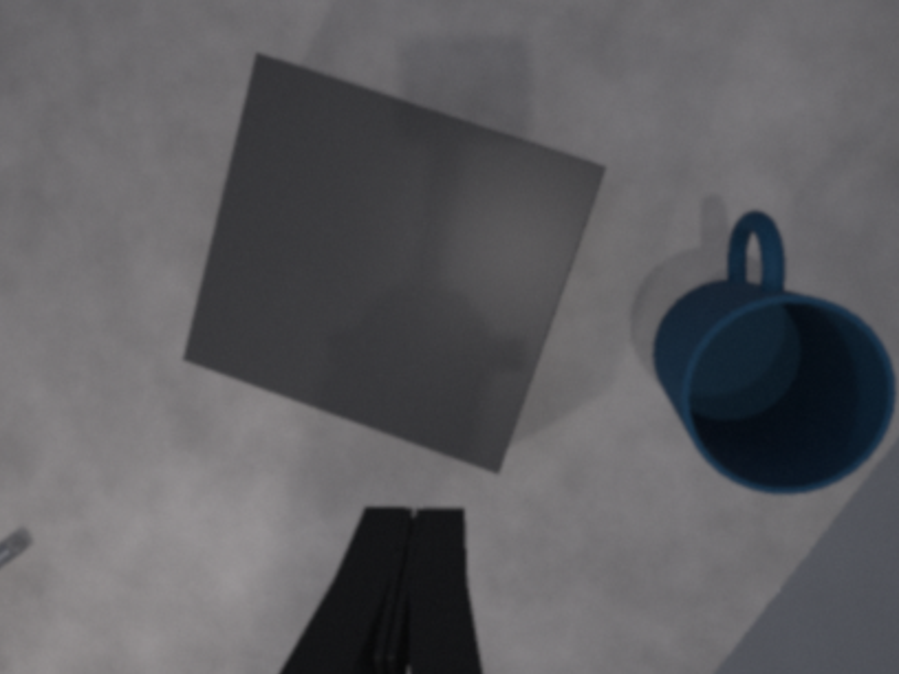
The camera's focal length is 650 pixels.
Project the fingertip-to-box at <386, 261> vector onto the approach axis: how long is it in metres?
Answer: about 0.219 metres
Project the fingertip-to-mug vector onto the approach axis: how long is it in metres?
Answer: about 0.220 metres
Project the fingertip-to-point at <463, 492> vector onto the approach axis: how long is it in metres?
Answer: about 0.217 metres
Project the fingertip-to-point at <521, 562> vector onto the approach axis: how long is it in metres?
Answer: about 0.200 metres
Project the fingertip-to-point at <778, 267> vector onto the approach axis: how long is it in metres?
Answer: about 0.152 metres
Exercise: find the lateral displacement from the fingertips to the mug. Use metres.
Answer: right: 0.177 metres
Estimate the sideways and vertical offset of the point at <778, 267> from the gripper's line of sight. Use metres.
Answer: right: 0.138 metres, up: 0.013 metres
